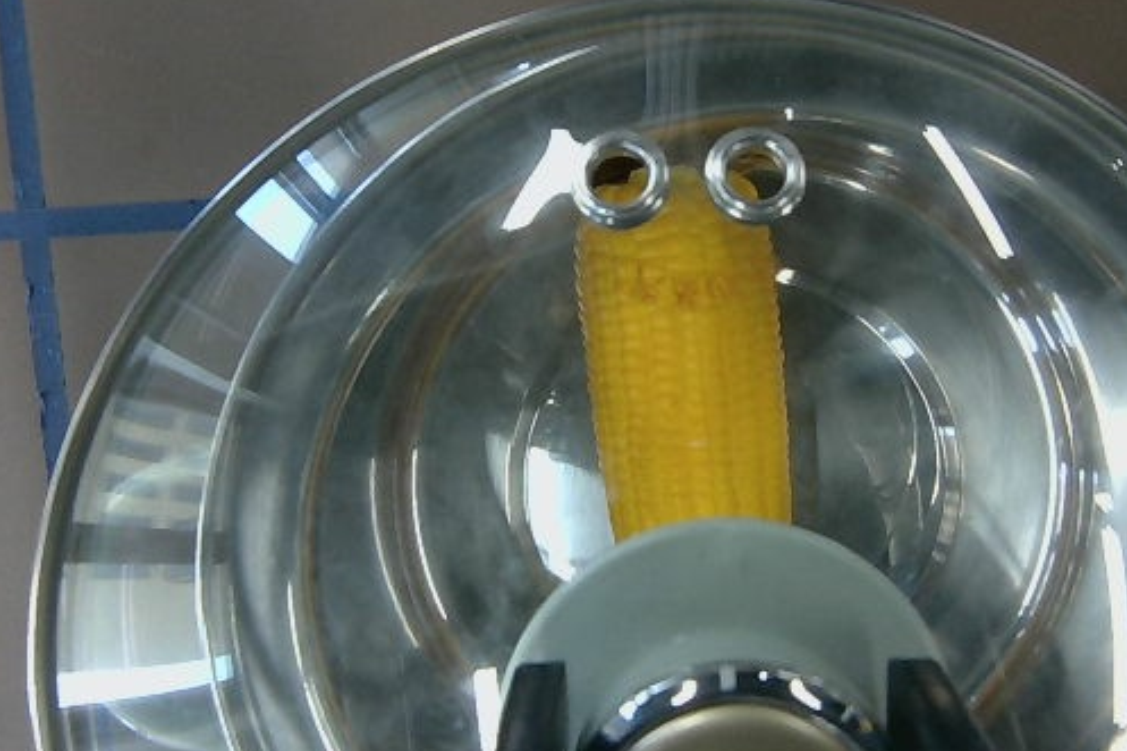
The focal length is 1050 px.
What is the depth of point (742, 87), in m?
0.214
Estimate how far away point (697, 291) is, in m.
0.248
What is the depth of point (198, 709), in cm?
20.9
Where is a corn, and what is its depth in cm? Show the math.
Pixel: (674, 291)
Edges: (587, 360), (779, 339)
Apparent size = √((779 - 587)² + (360 - 339)²) = 193 px
Real size ≈ 4.8 cm
Distance = focal length × real size / apparent size = 1050 × 4.8 / 193 = 26.1 cm
